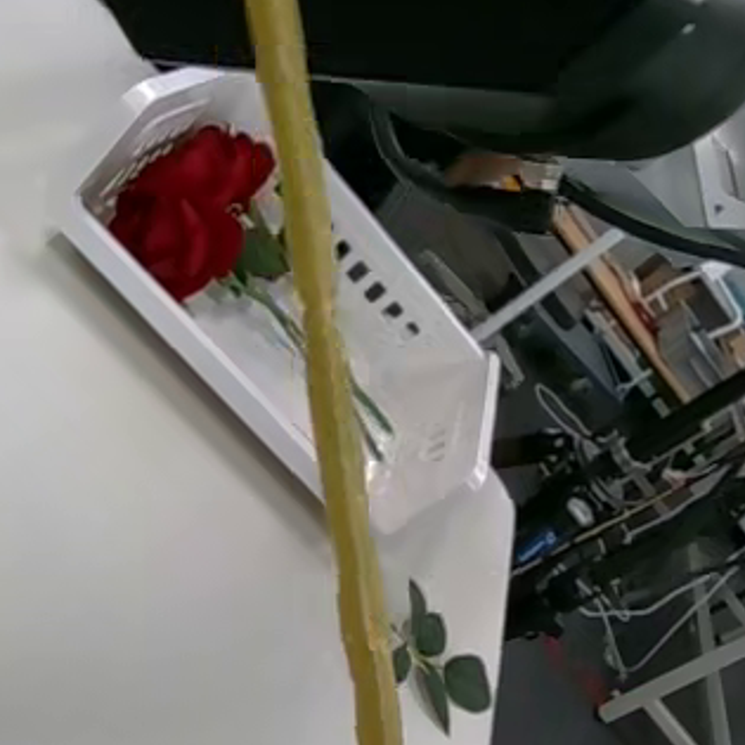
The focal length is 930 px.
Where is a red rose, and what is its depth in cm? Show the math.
Pixel: (183, 218)
Endpoints: (158, 160), (240, 241)
Apparent size = √((240 - 158)² + (241 - 160)²) = 115 px
Physical size ≈ 8.8 cm
Distance from the camera = focal length · physical size / apparent size = 930 · 8.8 / 115 = 71.2 cm
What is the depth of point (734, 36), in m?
0.204
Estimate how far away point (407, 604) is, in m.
0.759
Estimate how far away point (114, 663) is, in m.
0.488
